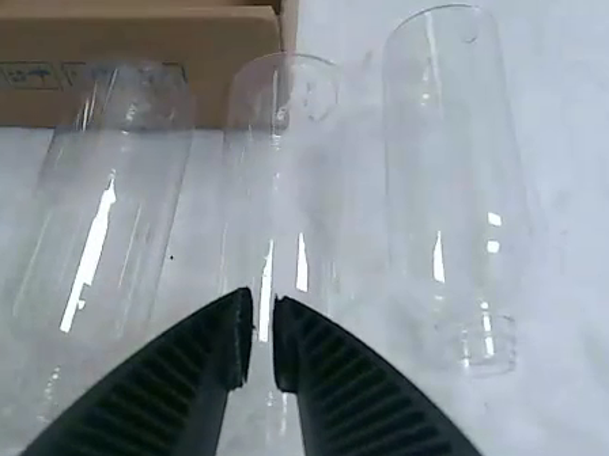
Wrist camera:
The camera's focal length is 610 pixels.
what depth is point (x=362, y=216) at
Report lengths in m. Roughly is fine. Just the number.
0.21
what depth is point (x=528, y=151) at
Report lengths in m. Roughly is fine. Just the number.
0.23
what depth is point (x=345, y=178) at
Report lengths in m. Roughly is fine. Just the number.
0.22
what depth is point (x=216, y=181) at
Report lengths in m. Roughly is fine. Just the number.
0.22
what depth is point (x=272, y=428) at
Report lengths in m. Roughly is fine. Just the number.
0.17
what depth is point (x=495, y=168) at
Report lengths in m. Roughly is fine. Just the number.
0.22
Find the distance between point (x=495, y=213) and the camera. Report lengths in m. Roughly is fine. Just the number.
0.21
